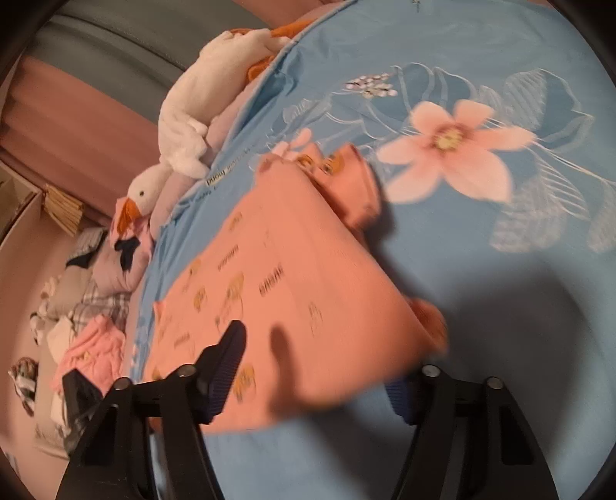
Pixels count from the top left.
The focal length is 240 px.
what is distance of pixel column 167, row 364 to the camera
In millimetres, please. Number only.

217

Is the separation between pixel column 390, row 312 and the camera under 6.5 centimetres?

no

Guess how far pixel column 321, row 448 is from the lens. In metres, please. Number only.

0.098

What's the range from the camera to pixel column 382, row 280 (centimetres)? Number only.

9.5

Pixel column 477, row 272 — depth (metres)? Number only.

0.085

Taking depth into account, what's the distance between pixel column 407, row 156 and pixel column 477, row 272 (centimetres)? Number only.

9.2

